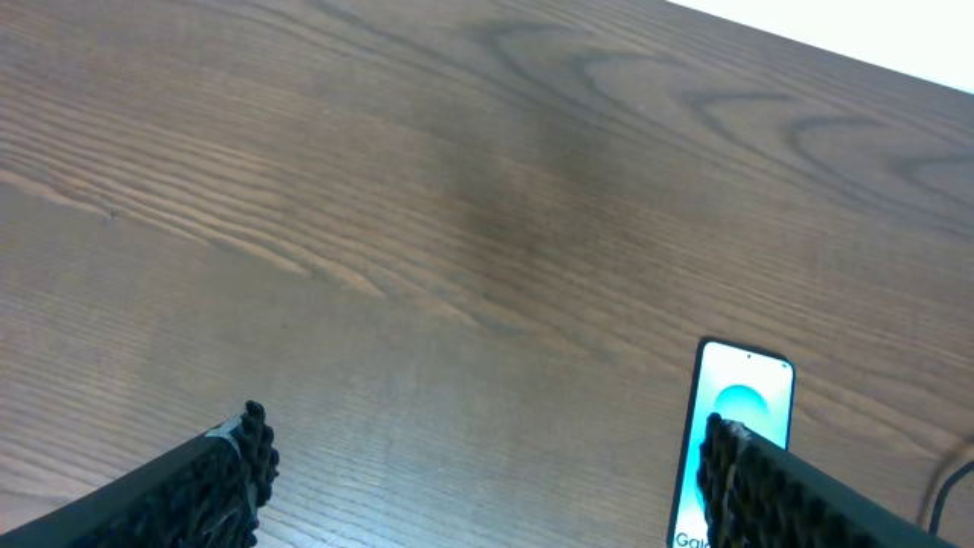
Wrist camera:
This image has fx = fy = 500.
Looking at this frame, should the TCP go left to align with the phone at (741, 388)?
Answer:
no
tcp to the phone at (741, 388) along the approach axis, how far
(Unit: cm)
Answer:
22.5 cm forward.
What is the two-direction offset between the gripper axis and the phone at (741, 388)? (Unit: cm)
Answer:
18.9 cm right; 16.8 cm down.
